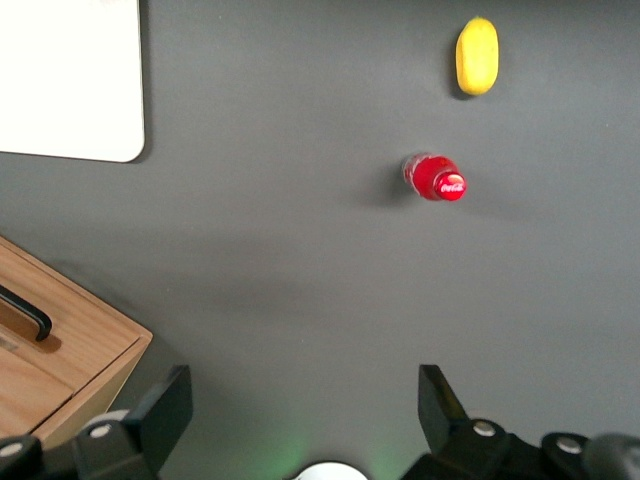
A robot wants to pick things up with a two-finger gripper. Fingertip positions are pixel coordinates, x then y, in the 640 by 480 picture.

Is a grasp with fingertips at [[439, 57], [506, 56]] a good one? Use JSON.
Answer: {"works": true}

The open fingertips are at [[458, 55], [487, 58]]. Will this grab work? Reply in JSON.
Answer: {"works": false, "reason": "too_narrow"}

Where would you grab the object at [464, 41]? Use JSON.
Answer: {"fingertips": [[444, 41], [500, 77]]}

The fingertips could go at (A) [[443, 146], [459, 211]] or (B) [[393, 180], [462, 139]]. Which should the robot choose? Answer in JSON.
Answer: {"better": "A", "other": "misses"}

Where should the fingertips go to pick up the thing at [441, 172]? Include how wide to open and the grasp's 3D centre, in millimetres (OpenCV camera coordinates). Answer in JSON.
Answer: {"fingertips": [[424, 207], [452, 157]], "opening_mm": 57, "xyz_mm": [115, -58, 389]}

